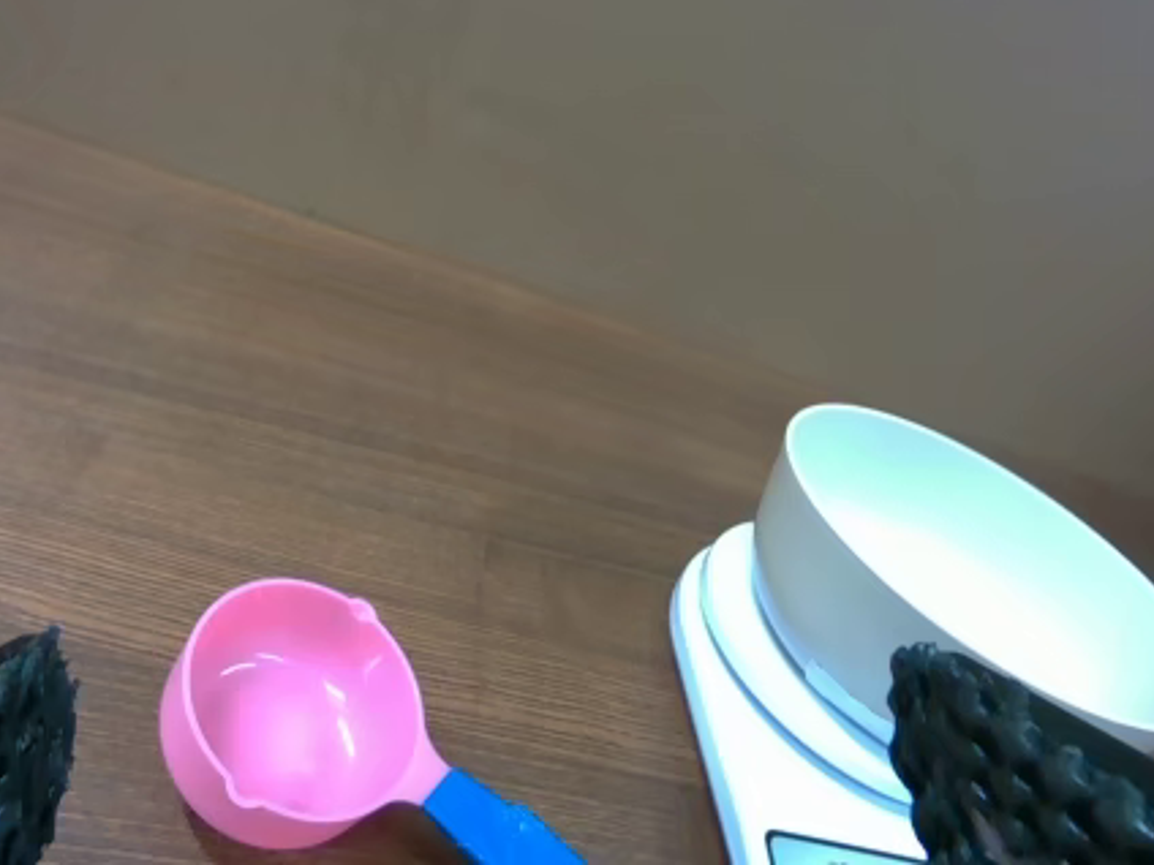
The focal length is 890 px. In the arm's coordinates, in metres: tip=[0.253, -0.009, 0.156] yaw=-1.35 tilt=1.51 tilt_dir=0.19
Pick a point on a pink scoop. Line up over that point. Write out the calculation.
Pink scoop: pixel (298, 746)
Going straight down, the gripper lands: below the picture
Offset right in the picture ≈ -0.004 m
Offset up in the picture ≈ 0.109 m
Picture right, in the arm's axes = (cos(yaw), sin(yaw)) = (cos(-1.35), sin(-1.35)) = (0.219, -0.976)
Picture up, in the arm's axes = (-sin(yaw), cos(yaw)) = (0.976, 0.219)
Move = offset right × picture right + offset up × picture up = -0.004 × (0.219, -0.976) + 0.109 × (0.976, 0.219) = (0.106, 0.028) m
New position = tip + move = (0.253, -0.009) + (0.106, 0.028) = (0.359, 0.019) m
Distance to move = √(0.106² + 0.028²) = 0.110 m
Lined up before the move (within 0.02 m)? 0.110 ≥ 0.02, so no
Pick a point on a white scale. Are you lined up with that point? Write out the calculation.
White scale: pixel (812, 798)
Going straight down, the gripper lands: below the picture
Offset right in the picture ≈ 0.169 m
Offset up in the picture ≈ 0.122 m
Picture right, in the arm's axes = (cos(yaw), sin(yaw)) = (cos(-1.35), sin(-1.35)) = (0.219, -0.976)
Picture up, in the arm's axes = (-sin(yaw), cos(yaw)) = (0.976, 0.219)
Move = offset right × picture right + offset up × picture up = 0.169 × (0.219, -0.976) + 0.122 × (0.976, 0.219) = (0.156, -0.138) m
New position = tip + move = (0.253, -0.009) + (0.156, -0.138) = (0.409, -0.147) m
Distance to move = √(0.156² + (-0.138)²) = 0.208 m
Lined up (within 0.02 m)? 0.208 ≥ 0.02, so no
